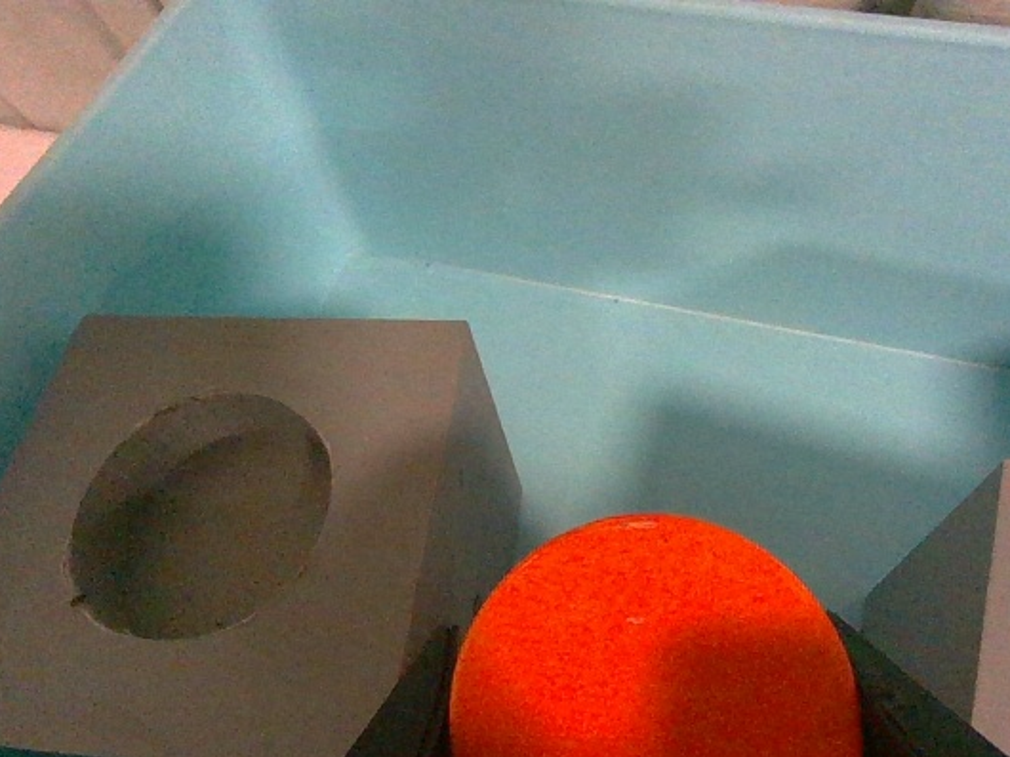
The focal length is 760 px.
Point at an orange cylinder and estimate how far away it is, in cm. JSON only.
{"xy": [654, 710], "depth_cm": 8.1}
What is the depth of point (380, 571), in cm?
13.3
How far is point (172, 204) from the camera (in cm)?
19.9
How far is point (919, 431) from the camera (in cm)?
23.1
